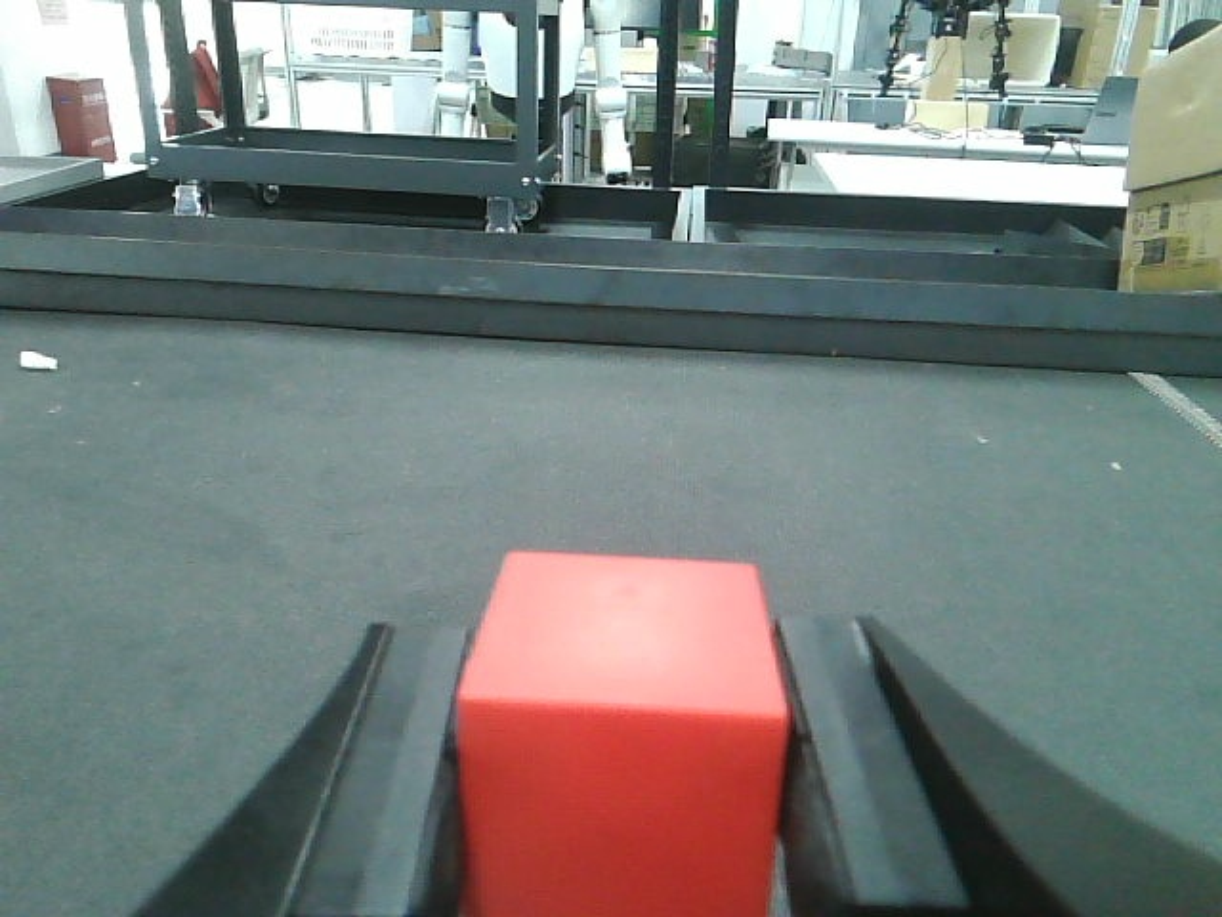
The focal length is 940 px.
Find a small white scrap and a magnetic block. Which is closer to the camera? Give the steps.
Small white scrap: pixel (31, 362), depth ~ 82.6 cm
Magnetic block: pixel (625, 711), depth ~ 9.4 cm
Depths: 9.4 < 82.6
Answer: magnetic block
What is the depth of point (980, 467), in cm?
70.4
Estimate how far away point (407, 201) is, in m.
1.838
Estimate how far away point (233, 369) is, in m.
0.836
